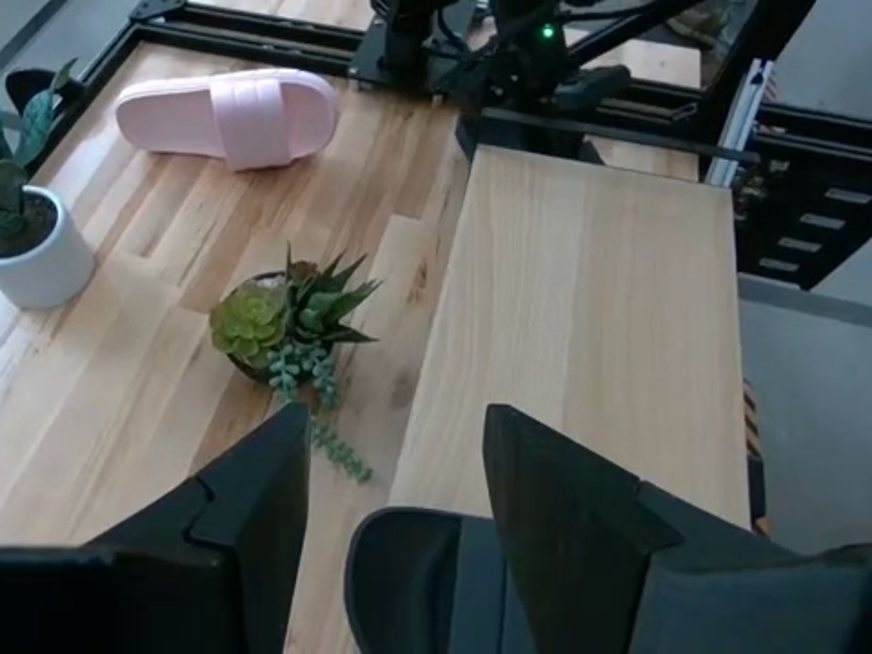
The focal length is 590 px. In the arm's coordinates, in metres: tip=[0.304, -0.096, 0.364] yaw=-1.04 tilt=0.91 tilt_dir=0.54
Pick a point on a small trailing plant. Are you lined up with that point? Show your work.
Small trailing plant: pixel (275, 320)
Where the gripper would land if lowered straight down: (382, 600)
Error right in the image ≈ -0.081 m
Error up in the image ≈ 0.224 m
Image right, in the arm's axes = (cos(yaw), sin(yaw)) = (cos(-1.04), sin(-1.04)) = (0.506, -0.862)
Image up, in the arm's axes = (-sin(yaw), cos(yaw)) = (0.862, 0.506)
Move = error right * image right + error up * image up = -0.081 * (0.506, -0.862) + 0.224 * (0.862, 0.506) = (0.152, 0.183) m
Target = tip + move = (0.304, -0.096) + (0.152, 0.183) = (0.456, 0.087) m
Distance to move = sqrt(0.152^2 + 0.183^2) = 0.238 m
Lined up (within 0.02 m)? 0.238 >= 0.02, so no
